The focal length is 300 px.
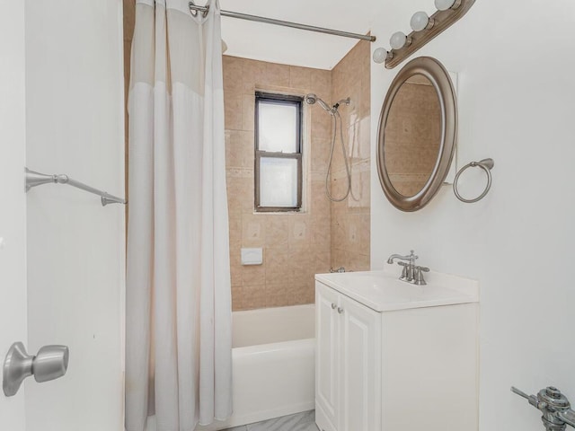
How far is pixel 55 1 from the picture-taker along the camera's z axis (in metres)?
0.69

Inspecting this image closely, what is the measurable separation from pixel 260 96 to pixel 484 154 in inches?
72.6

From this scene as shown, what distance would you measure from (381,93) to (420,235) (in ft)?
2.92

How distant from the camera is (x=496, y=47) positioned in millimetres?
1079

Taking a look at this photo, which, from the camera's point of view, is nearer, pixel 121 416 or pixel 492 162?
pixel 492 162

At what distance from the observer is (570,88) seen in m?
0.85

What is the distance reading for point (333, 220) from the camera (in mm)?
2539

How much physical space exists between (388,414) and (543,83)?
1173 mm

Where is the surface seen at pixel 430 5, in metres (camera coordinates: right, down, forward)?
(0.66, -0.97, 1.40)

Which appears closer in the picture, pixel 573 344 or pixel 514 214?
pixel 573 344

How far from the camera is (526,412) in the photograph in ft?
3.15

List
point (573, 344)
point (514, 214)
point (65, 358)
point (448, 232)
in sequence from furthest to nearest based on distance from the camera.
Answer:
point (448, 232) → point (514, 214) → point (573, 344) → point (65, 358)

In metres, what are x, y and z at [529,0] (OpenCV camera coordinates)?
(0.78, -0.69, 0.97)

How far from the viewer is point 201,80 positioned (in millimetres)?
1544

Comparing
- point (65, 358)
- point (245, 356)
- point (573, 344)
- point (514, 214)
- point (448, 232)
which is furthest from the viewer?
point (245, 356)

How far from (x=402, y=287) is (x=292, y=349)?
0.72 meters

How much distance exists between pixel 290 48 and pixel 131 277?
1874 millimetres

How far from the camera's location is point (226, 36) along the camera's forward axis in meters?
2.07

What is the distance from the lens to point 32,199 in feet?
1.93

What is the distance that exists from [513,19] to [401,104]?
554 mm

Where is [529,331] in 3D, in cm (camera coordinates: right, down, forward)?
(77, 37, 96)

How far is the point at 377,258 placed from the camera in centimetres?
182

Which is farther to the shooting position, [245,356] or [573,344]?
[245,356]
